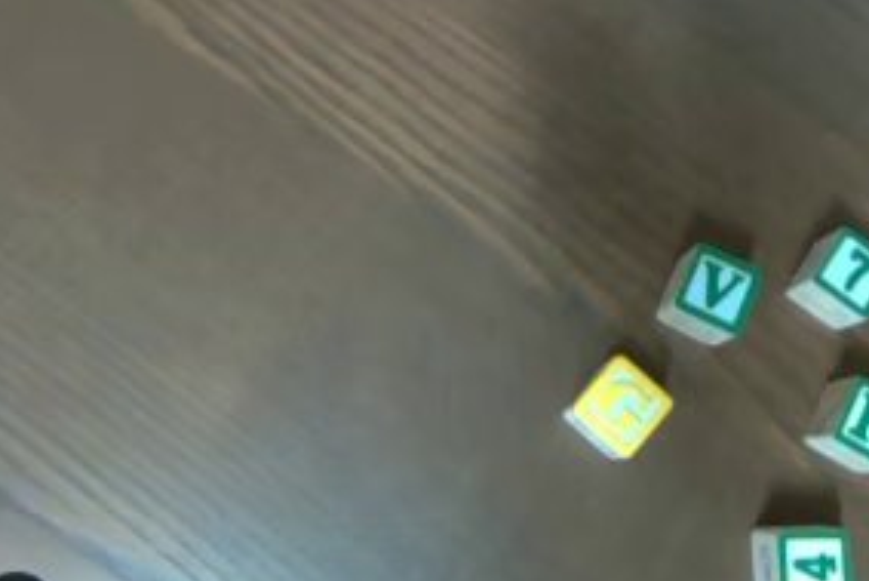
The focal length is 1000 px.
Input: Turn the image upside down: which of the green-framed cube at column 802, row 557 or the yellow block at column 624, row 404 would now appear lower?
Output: the yellow block
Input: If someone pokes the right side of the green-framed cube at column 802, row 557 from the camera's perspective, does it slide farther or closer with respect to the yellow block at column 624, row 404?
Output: closer
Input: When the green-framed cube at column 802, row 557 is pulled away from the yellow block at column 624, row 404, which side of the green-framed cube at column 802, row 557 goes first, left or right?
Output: right
